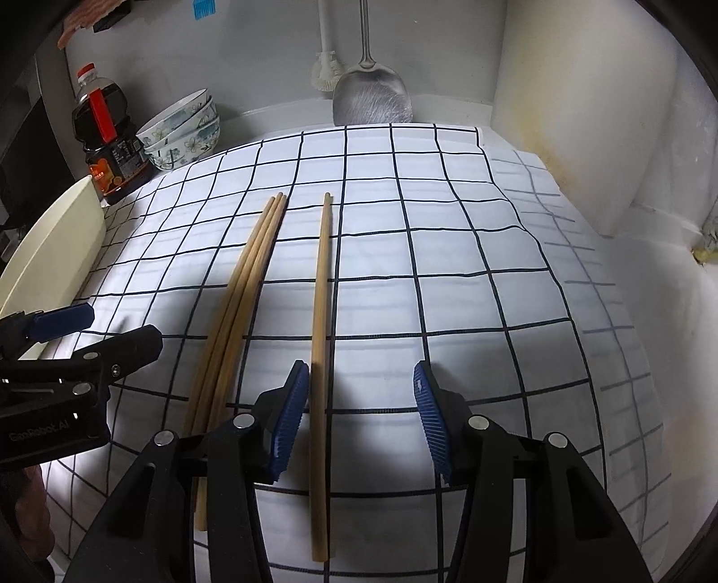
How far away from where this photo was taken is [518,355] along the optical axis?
12.6 centimetres

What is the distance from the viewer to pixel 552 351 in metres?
0.123

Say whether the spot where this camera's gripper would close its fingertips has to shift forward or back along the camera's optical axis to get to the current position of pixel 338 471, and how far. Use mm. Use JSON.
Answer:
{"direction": "back", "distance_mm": 26}

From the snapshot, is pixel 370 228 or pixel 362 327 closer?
pixel 362 327

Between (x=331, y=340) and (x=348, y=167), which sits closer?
(x=331, y=340)

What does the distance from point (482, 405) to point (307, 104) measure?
416 millimetres

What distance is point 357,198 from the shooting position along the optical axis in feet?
0.690

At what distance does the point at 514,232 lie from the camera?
0.566ft

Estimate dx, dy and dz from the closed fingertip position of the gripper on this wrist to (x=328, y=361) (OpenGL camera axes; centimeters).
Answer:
(-1.7, 0.9, -0.5)

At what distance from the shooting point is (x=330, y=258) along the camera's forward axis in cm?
17.5

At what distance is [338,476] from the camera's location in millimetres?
102

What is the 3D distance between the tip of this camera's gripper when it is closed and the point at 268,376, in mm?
47

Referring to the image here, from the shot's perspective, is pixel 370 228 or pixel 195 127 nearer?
pixel 370 228

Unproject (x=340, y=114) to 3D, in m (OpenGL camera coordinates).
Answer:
(-0.022, 0.219, -0.260)

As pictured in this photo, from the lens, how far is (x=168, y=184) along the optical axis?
250mm

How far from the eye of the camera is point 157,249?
19.9cm

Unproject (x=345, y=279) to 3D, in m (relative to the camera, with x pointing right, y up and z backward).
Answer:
(-0.009, 0.016, -0.164)

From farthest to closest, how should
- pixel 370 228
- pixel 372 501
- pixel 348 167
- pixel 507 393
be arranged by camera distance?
pixel 348 167, pixel 370 228, pixel 507 393, pixel 372 501

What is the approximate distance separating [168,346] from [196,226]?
0.402ft

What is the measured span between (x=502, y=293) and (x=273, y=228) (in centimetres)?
16.4

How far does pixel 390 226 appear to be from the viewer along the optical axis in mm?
186

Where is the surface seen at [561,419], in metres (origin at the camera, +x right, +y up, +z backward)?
(0.101, -0.057, -0.103)

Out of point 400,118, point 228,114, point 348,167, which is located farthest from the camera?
point 228,114

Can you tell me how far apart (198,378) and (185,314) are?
0.173 ft

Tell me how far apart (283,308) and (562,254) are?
20.3cm

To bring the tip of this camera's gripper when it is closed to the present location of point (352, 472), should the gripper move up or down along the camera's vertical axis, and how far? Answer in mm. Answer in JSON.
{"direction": "down", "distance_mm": 34}
